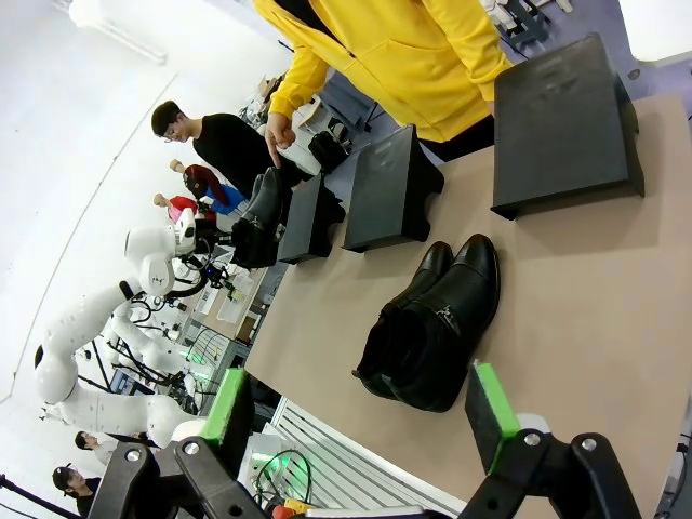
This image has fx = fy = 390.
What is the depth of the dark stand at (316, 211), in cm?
112.4
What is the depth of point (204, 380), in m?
2.014
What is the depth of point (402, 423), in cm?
56.3
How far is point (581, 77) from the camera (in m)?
0.426
